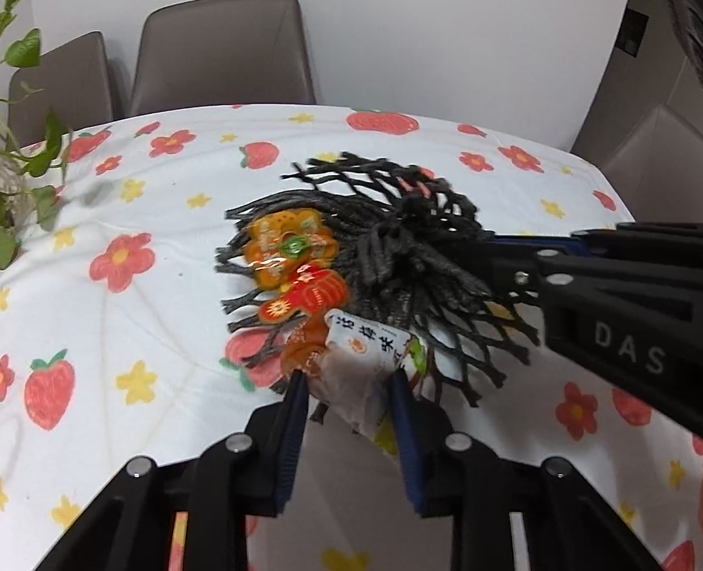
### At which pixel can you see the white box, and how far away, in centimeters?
not in view

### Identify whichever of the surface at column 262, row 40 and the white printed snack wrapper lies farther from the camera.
the surface at column 262, row 40

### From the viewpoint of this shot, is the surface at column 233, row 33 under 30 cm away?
nope

